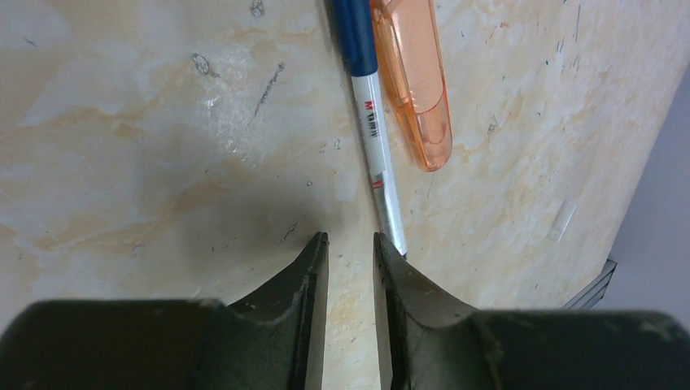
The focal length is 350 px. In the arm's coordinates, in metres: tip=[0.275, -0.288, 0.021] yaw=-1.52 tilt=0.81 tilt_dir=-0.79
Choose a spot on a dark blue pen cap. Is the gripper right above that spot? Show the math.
Dark blue pen cap: pixel (355, 30)
Spot straight below the gripper: (335, 231)
Error right in the picture ~ -0.001 m
Error up in the picture ~ 0.081 m
Picture right, in the arm's axes = (cos(yaw), sin(yaw)) = (cos(-1.52), sin(-1.52)) = (0.051, -0.999)
Picture up, in the arm's axes = (-sin(yaw), cos(yaw)) = (0.999, 0.051)
Move = error right * picture right + error up * picture up = -0.001 * (0.051, -0.999) + 0.081 * (0.999, 0.051) = (0.081, 0.005) m
New position = tip + move = (0.275, -0.288) + (0.081, 0.005) = (0.356, -0.283) m
Distance to move = sqrt(0.081**2 + 0.005**2) = 0.081 m
Lined up (within 0.02 m)? 0.081 >= 0.02, so no
